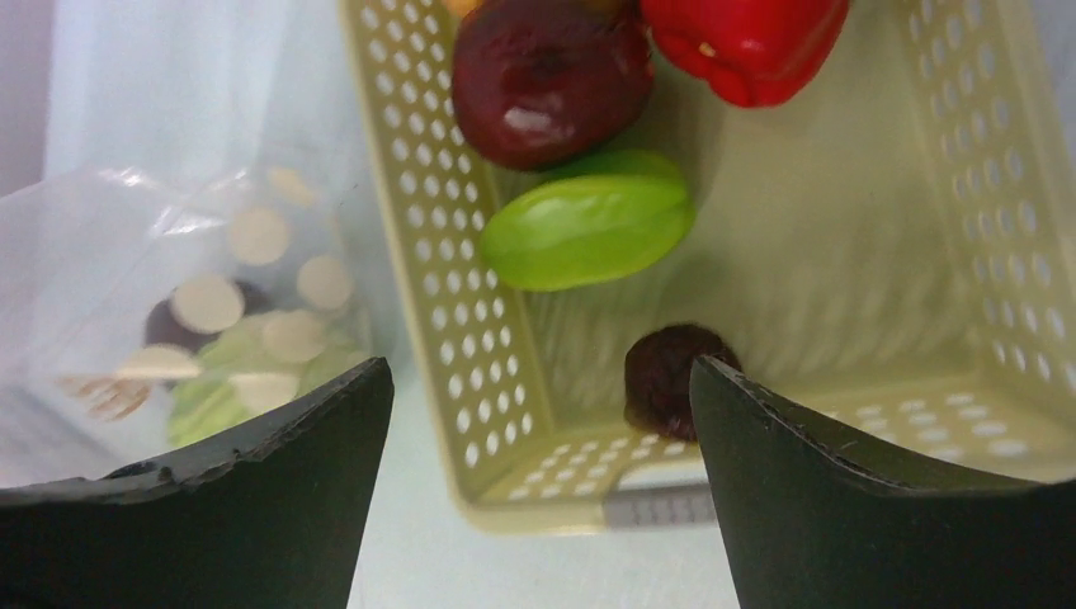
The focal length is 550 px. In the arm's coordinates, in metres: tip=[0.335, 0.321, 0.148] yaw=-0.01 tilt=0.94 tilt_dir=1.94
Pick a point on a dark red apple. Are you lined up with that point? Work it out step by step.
Dark red apple: pixel (551, 57)
Where the gripper would land, going straight down: (640, 339)
Gap right in the picture ≈ -0.023 m
Gap up in the picture ≈ 0.109 m
Picture right, in the arm's axes = (cos(yaw), sin(yaw)) = (cos(-0.01), sin(-0.01)) = (1.000, -0.010)
Picture up, in the arm's axes = (-sin(yaw), cos(yaw)) = (0.010, 1.000)
Move = gap right × picture right + gap up × picture up = -0.023 × (1.000, -0.010) + 0.109 × (0.010, 1.000) = (-0.022, 0.109) m
Target = tip + move = (0.335, 0.321) + (-0.022, 0.109) = (0.313, 0.430) m
Distance to move = √((-0.022)² + 0.109²) = 0.111 m
Lined up (within 0.02 m)? 0.111 ≥ 0.02, so no
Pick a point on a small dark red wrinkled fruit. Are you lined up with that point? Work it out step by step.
Small dark red wrinkled fruit: pixel (659, 360)
Where the gripper would land, going straight down: (640, 339)
Gap right in the picture ≈ 0.010 m
Gap up in the picture ≈ -0.008 m
Picture right, in the arm's axes = (cos(yaw), sin(yaw)) = (cos(-0.01), sin(-0.01)) = (1.000, -0.010)
Picture up, in the arm's axes = (-sin(yaw), cos(yaw)) = (0.010, 1.000)
Move = gap right × picture right + gap up × picture up = 0.010 × (1.000, -0.010) + (-0.008) × (0.010, 1.000) = (0.010, -0.008) m
Target = tip + move = (0.335, 0.321) + (0.010, -0.008) = (0.345, 0.313) m
Distance to move = √(0.010² + (-0.008)²) = 0.013 m
Lined up (within 0.02 m)? 0.013 < 0.02, so yes
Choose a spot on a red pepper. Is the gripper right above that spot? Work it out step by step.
Red pepper: pixel (753, 45)
Where the gripper would land, going straight down: (640, 339)
Gap right in the picture ≈ 0.048 m
Gap up in the picture ≈ 0.103 m
Picture right, in the arm's axes = (cos(yaw), sin(yaw)) = (cos(-0.01), sin(-0.01)) = (1.000, -0.010)
Picture up, in the arm's axes = (-sin(yaw), cos(yaw)) = (0.010, 1.000)
Move = gap right × picture right + gap up × picture up = 0.048 × (1.000, -0.010) + 0.103 × (0.010, 1.000) = (0.049, 0.103) m
Target = tip + move = (0.335, 0.321) + (0.049, 0.103) = (0.384, 0.424) m
Distance to move = √(0.049² + 0.103²) = 0.114 m
Lined up (within 0.02 m)? 0.114 ≥ 0.02, so no
